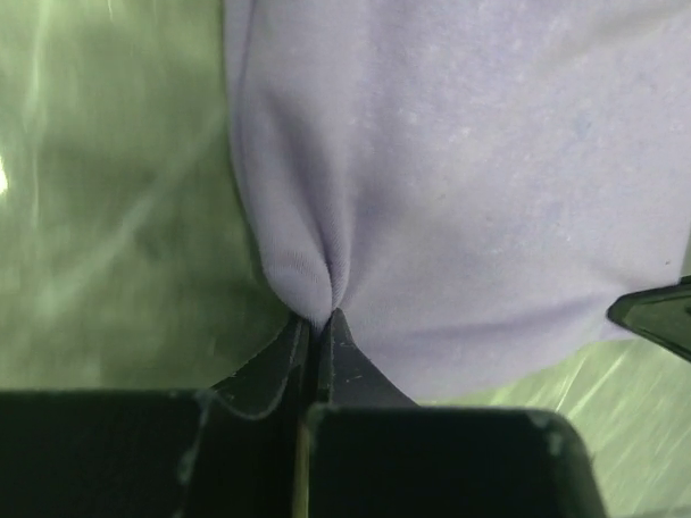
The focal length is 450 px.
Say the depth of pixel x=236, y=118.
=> 12.0 centimetres
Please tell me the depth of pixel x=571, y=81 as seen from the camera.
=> 16.9 centimetres
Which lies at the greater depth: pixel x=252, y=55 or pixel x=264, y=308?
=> pixel x=264, y=308
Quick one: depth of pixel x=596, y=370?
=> 28.0 centimetres
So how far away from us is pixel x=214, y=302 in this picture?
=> 13.8 centimetres
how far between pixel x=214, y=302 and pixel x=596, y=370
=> 25.2 centimetres
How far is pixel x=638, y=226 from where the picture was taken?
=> 22.3 centimetres
